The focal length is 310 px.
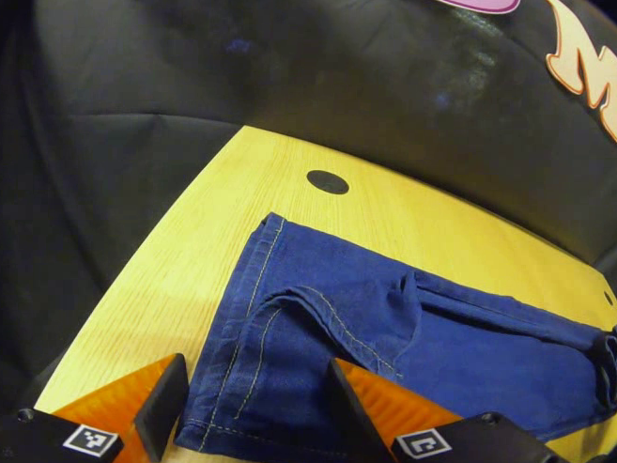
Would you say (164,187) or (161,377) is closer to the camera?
(161,377)

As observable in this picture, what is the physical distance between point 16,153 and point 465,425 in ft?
1.888

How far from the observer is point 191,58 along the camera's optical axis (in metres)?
0.365

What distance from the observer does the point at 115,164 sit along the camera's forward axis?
43.2 centimetres

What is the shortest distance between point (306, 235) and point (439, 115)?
32.0cm

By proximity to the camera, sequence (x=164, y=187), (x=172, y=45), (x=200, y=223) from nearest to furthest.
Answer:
(x=200, y=223) → (x=172, y=45) → (x=164, y=187)

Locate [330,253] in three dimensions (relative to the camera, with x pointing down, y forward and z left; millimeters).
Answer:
(20, 244, -18)

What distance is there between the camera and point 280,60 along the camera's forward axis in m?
0.370

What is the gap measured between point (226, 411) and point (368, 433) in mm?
73

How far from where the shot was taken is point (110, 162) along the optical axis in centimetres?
42.4

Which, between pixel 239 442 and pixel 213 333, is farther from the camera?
pixel 213 333

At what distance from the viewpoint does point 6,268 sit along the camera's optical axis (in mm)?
314

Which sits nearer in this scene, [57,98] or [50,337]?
[57,98]

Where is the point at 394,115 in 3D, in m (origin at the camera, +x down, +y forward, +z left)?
(-0.197, 0.412, -0.136)

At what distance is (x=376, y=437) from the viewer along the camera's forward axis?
7.5 cm

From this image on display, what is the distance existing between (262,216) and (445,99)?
13.29 inches

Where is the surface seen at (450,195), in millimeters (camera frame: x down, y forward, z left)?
(-73, 487, -252)

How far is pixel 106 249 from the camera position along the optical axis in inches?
19.84

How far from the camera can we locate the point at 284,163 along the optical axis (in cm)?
38.4

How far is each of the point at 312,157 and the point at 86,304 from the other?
586mm

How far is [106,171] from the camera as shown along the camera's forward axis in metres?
0.429

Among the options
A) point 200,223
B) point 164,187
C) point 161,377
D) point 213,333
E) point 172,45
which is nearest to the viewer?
point 161,377

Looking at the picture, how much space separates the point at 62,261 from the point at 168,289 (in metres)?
0.459
